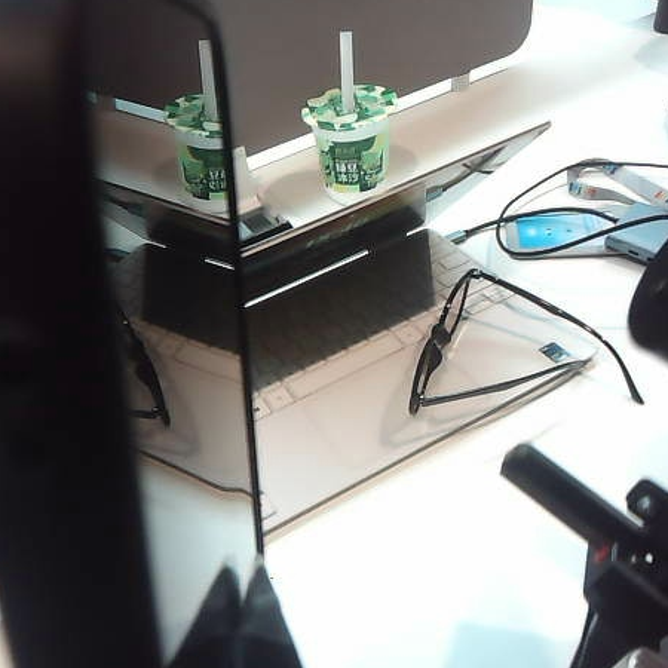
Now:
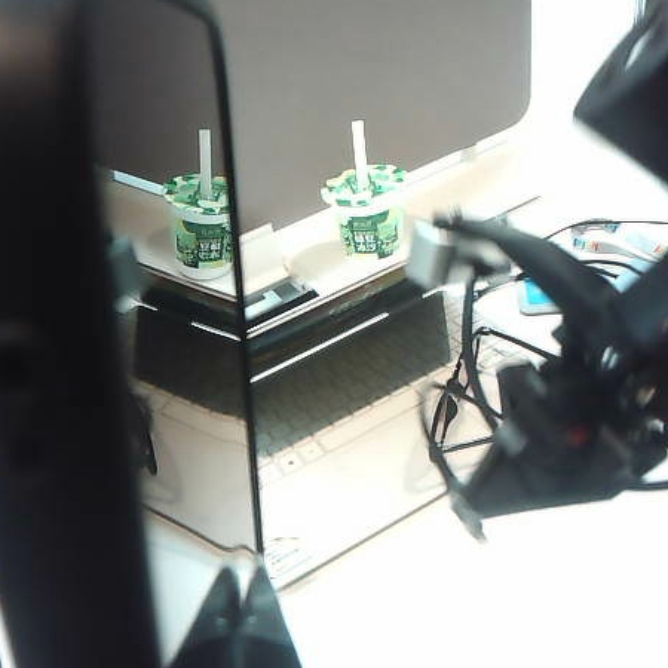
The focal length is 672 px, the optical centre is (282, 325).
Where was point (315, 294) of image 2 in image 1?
[289, 226]
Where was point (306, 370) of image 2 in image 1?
[277, 309]
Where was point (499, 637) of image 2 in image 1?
[478, 608]
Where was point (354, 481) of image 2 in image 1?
[325, 432]
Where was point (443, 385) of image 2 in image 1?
[426, 331]
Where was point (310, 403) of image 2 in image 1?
[281, 345]
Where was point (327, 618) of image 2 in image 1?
[290, 581]
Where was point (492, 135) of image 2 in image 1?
[487, 63]
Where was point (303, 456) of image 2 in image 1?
[271, 403]
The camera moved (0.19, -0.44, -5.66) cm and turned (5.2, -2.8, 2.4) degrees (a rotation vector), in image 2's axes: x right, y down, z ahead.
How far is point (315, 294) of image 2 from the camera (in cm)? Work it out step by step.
Same point in image 1: (289, 226)
Lens distortion: small
Without the rotation = (289, 226) rotated by (-5.2, 2.8, -2.4) degrees = (319, 287)
Disparity in y = 287 - 294 = -7 px, too small to triangulate
Depth ≈ 73.9 cm
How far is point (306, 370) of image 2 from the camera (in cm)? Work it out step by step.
Same point in image 1: (277, 309)
Lens distortion: small
Without the rotation = (277, 309) rotated by (-5.2, 2.8, -2.4) degrees = (311, 370)
Disparity in x = 311 - 306 = 5 px, too small to triangulate
Depth ≈ 63.0 cm
